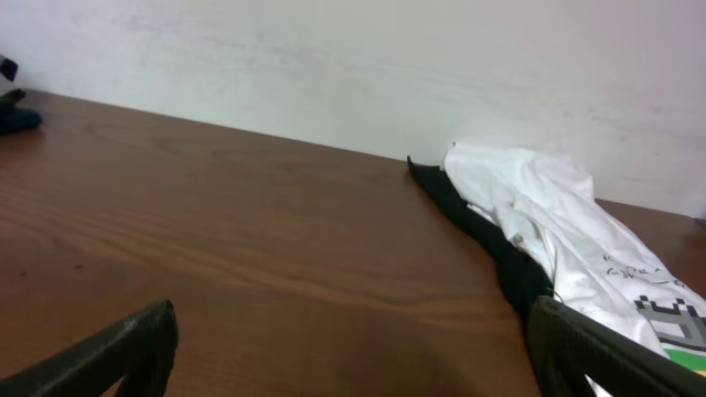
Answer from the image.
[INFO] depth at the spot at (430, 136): 598 mm.
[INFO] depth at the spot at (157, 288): 306 mm.
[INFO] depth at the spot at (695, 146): 565 mm.
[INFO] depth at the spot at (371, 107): 585 mm.
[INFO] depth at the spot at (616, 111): 552 mm.
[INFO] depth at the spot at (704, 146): 563 mm.
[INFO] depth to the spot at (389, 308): 329 mm.
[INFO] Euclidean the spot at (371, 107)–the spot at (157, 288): 411 mm.
